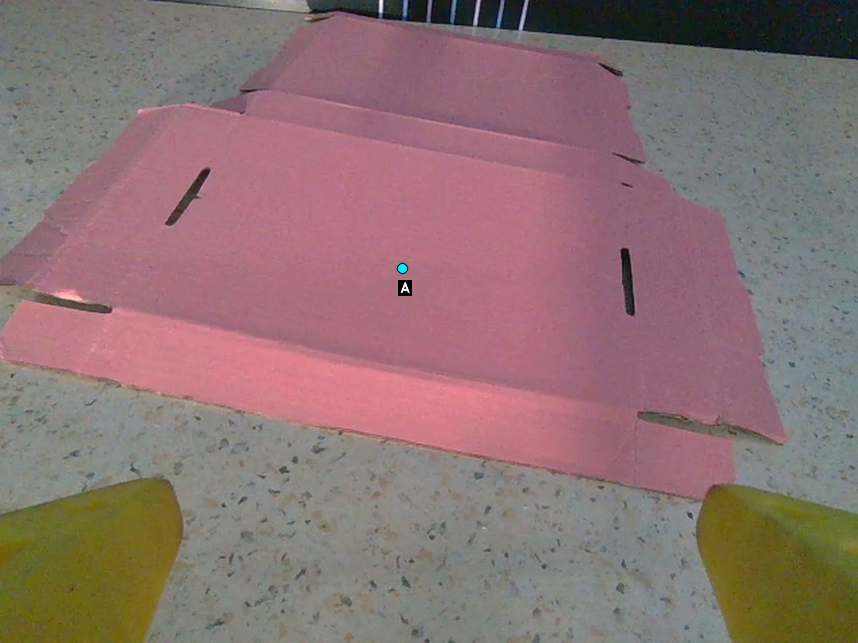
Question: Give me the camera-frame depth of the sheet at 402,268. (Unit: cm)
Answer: 22.6 cm

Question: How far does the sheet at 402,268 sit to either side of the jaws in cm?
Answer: Left 1.5 cm

